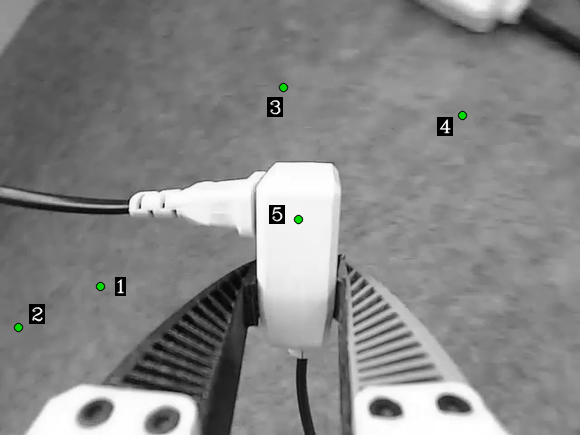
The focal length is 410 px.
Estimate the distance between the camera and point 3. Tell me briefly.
About 22.7 centimeters.
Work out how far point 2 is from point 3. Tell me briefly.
About 29.9 centimeters apart.
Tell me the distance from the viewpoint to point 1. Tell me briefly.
About 29.6 centimeters from the camera.
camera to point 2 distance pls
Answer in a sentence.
It's 34.1 centimeters away.
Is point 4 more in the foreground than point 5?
no
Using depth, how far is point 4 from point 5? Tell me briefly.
Looks like 11.9 centimeters.
